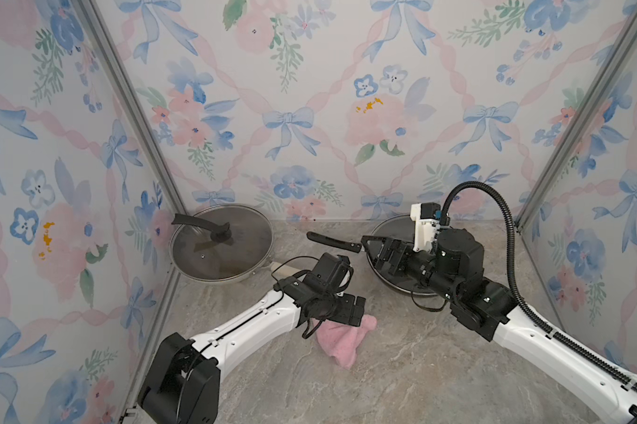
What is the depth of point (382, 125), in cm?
99.7
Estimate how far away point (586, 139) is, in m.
0.96
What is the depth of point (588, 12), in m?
0.78
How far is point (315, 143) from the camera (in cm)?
104.4
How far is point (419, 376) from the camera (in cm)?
89.8
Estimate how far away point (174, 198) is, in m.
1.16
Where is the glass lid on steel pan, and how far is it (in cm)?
(213, 241), 103.7 cm
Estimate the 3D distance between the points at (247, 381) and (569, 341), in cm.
70.5
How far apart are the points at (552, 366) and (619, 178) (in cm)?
63.8
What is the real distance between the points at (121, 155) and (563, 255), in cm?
127.8
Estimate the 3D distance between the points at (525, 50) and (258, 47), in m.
0.64
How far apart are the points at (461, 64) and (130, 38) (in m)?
0.79
